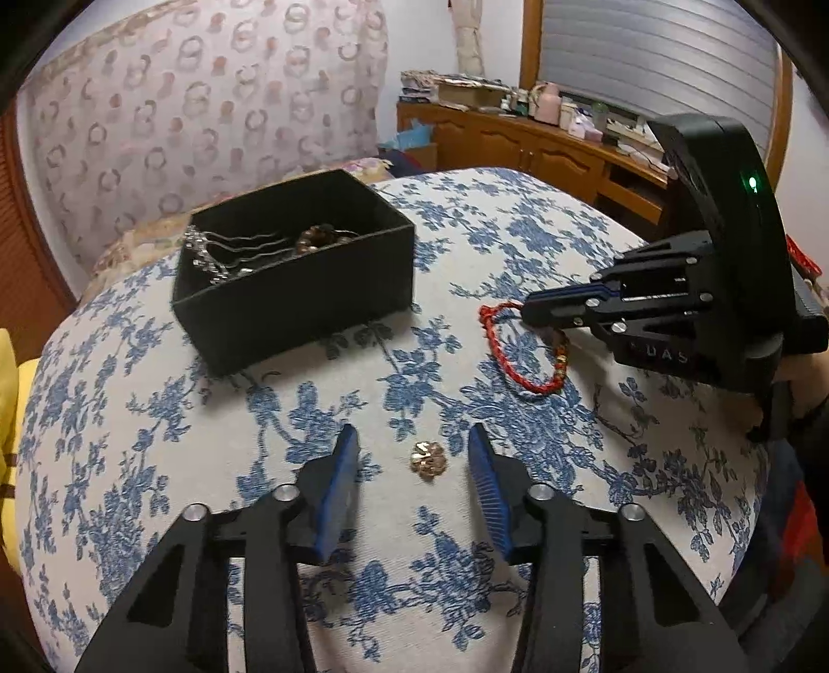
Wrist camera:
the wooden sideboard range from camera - 1128mm.
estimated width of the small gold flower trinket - 15mm.
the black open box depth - 139mm.
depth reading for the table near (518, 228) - 276mm.
